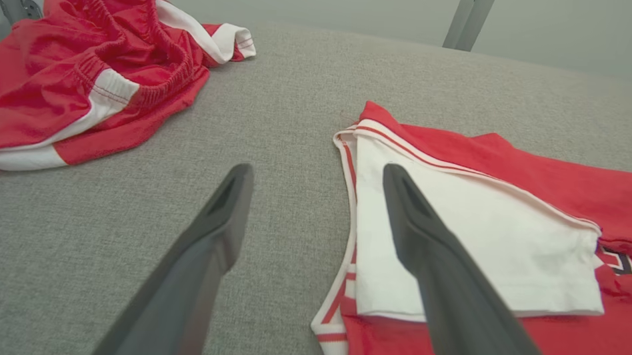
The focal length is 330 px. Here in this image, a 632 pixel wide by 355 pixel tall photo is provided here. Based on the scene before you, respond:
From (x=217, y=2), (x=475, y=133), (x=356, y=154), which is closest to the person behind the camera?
(x=356, y=154)

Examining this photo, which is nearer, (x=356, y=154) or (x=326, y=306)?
(x=326, y=306)

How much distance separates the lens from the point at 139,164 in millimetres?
215

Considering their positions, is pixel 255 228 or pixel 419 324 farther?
pixel 255 228

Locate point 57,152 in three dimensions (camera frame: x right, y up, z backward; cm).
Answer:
(-16.7, 1.6, -19.9)

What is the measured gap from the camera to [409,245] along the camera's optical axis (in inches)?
3.24

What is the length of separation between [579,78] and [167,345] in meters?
0.575

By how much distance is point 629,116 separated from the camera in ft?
1.208

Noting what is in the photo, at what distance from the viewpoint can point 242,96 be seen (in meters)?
0.280

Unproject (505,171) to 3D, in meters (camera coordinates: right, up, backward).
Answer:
(0.133, 0.004, -0.229)

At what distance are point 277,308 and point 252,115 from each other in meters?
0.154

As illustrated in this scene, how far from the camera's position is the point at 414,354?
0.163 meters

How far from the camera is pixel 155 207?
19.6cm

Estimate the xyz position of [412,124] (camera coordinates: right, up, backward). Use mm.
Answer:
(84, 46, -284)

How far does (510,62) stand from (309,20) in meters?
0.443

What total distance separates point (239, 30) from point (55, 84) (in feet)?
0.547

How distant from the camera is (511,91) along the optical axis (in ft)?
1.191

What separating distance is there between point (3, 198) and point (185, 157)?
110 millimetres

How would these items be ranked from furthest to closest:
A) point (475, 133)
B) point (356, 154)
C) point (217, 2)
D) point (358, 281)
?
point (217, 2) > point (475, 133) > point (356, 154) > point (358, 281)

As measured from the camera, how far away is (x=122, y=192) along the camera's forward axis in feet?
0.656

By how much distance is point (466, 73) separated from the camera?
15.15 inches

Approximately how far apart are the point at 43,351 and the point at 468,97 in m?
0.379

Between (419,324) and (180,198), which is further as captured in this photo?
(180,198)
